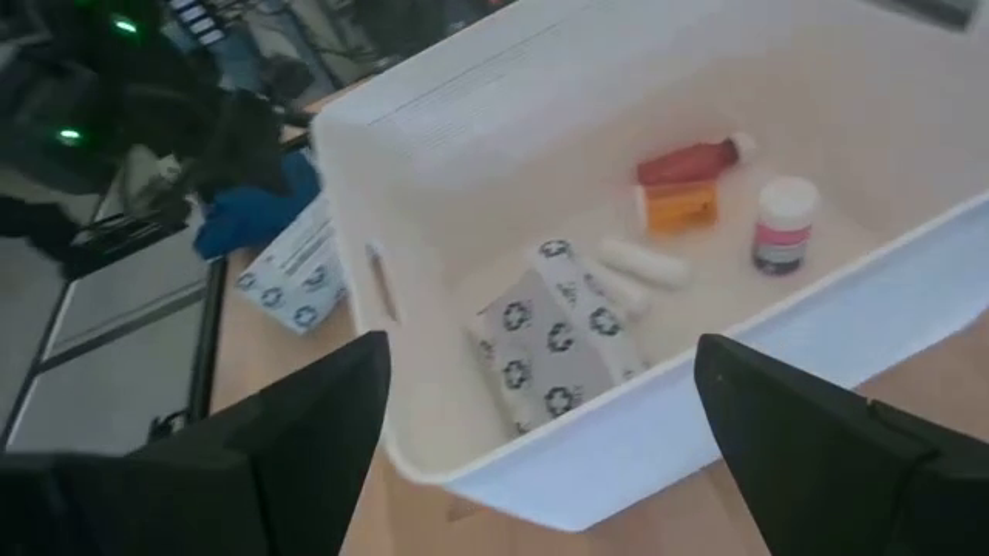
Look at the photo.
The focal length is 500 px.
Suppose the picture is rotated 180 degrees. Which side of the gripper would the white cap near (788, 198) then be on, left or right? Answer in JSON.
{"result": "left"}
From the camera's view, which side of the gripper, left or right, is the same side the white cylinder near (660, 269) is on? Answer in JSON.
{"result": "right"}
